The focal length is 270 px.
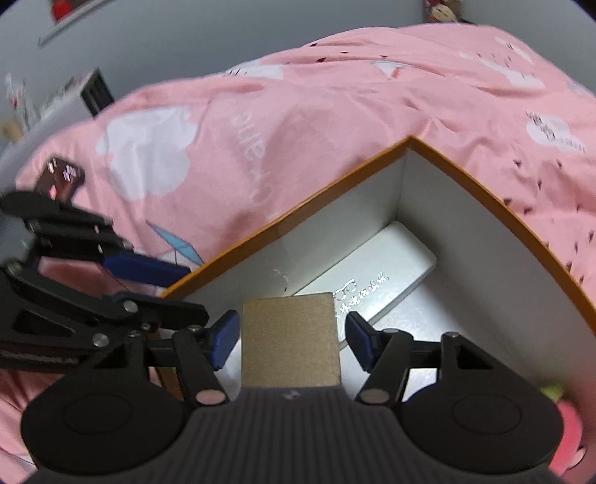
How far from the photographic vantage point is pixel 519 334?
161mm

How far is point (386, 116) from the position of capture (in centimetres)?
24.7

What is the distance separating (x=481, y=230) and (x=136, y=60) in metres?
1.347

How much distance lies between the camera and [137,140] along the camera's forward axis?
0.737 ft

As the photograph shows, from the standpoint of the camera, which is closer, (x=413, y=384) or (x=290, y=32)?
(x=413, y=384)

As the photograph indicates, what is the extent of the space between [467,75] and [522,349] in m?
0.466

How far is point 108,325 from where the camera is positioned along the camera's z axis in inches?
3.95

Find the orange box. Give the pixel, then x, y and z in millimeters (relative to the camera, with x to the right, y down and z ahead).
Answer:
(495, 208), at (125, -26, 138)

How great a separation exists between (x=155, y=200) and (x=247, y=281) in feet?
0.342

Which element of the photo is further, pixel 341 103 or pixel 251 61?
pixel 251 61

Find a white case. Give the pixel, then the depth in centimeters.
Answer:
(391, 260), 22.5 centimeters

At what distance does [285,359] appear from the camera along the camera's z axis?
13.2 centimetres

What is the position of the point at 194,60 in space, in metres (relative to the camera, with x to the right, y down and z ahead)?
(-0.458, -0.880, 1.015)

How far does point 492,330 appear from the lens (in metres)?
0.195

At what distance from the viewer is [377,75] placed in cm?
31.1

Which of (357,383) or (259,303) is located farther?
(357,383)

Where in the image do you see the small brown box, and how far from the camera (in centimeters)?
(291, 341), 13.6 centimeters

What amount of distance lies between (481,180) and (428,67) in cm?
28.3

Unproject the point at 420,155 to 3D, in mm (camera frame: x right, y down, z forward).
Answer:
(91, -67, 177)

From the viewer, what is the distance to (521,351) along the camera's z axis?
163 mm
